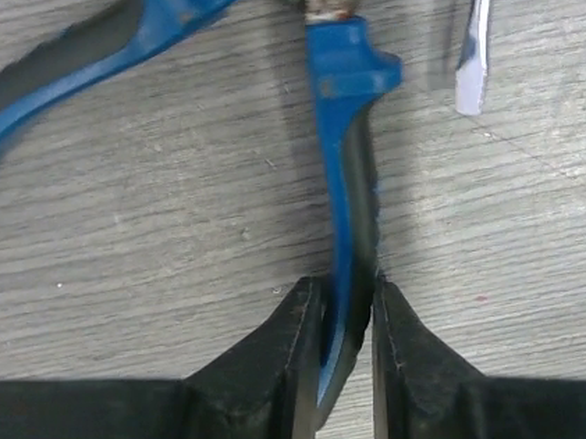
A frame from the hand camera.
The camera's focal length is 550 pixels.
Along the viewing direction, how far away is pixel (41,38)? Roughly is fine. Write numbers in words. Five inches
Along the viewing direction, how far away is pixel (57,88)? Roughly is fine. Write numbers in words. Five inches
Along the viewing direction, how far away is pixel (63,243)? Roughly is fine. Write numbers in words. Six inches
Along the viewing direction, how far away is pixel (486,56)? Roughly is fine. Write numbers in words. Five inches
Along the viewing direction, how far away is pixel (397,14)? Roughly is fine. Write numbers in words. Five inches
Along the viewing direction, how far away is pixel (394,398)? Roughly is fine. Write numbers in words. Three inches
